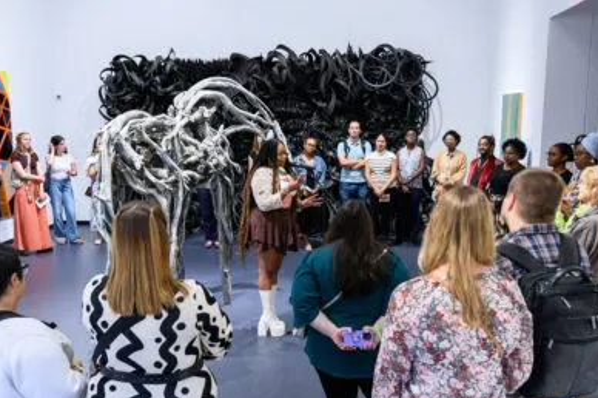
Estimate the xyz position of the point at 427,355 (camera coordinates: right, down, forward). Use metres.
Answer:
(0.35, 0.44, 1.99)

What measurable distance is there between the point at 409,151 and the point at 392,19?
2.63m

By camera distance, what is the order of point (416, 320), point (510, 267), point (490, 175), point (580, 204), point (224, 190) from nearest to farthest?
point (416, 320) → point (510, 267) → point (580, 204) → point (224, 190) → point (490, 175)

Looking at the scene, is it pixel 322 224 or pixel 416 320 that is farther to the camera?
pixel 322 224

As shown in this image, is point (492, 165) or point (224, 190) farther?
point (492, 165)

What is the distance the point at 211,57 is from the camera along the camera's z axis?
11204 millimetres

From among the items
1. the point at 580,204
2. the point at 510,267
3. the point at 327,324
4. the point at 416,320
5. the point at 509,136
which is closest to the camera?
the point at 416,320

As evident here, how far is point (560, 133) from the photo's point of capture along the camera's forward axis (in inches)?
288

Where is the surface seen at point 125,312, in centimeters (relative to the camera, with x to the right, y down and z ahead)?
(-50, 33, 200)

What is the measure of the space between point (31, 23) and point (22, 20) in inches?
12.0

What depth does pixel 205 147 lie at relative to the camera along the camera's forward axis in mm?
5538

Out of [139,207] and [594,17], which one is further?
[594,17]

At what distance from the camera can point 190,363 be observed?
6.89ft

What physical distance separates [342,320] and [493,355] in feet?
3.75

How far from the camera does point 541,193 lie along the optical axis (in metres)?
2.42

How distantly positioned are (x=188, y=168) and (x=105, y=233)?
138 cm

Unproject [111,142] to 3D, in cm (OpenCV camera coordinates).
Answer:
(-126, -38, 471)

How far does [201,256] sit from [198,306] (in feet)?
22.6

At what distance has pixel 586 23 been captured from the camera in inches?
275

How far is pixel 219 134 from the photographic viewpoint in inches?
226

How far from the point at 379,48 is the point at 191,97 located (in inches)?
219

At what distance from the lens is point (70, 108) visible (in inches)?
449

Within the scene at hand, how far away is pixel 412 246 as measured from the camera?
9467 millimetres
